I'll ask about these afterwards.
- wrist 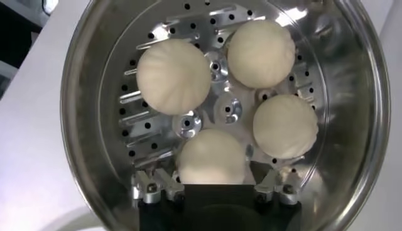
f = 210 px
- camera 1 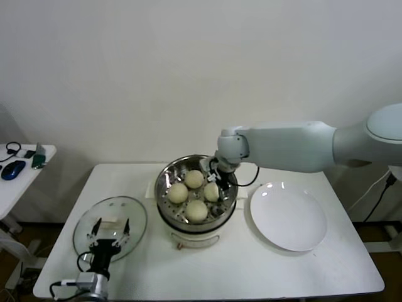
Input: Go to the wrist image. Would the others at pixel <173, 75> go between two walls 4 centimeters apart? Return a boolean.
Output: false
